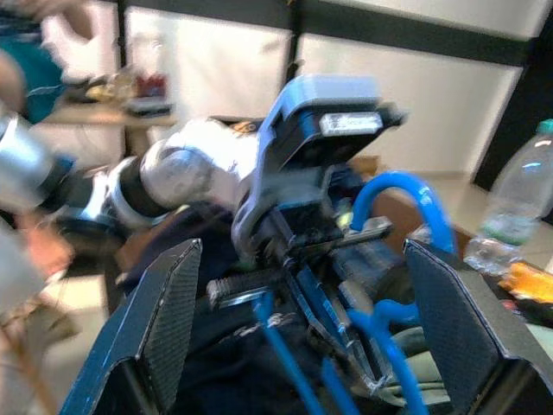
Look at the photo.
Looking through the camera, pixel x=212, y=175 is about 11.4 in away.
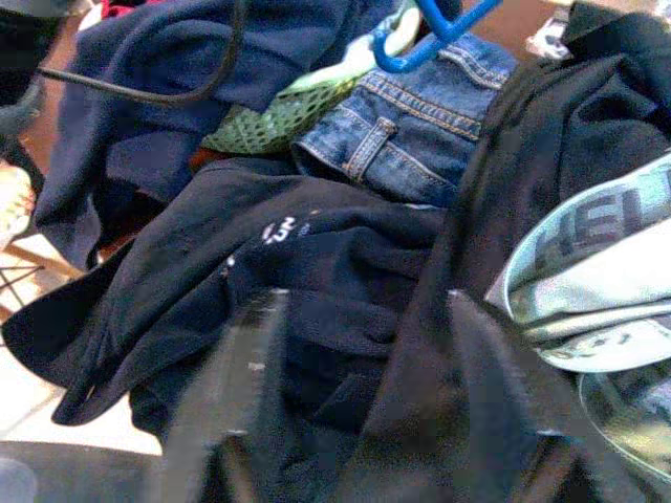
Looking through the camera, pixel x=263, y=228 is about 8.6 in away.
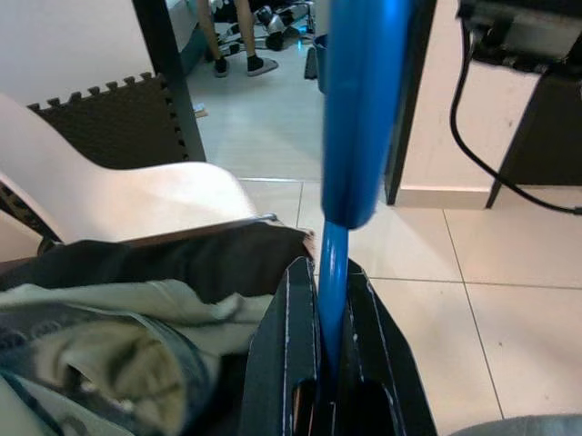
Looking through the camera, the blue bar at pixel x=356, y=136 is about 2.9 in away.
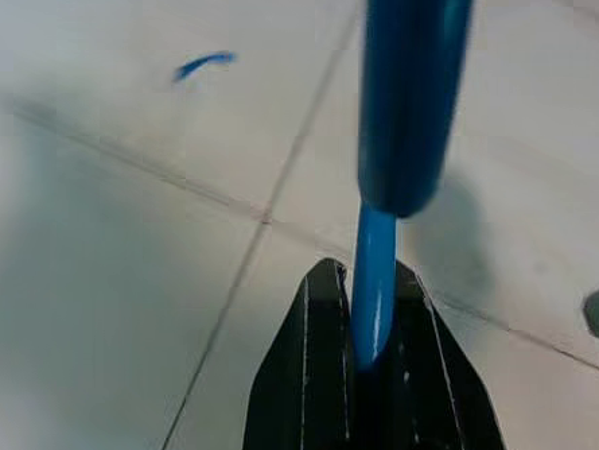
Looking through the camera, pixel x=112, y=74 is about 30.3 in away.
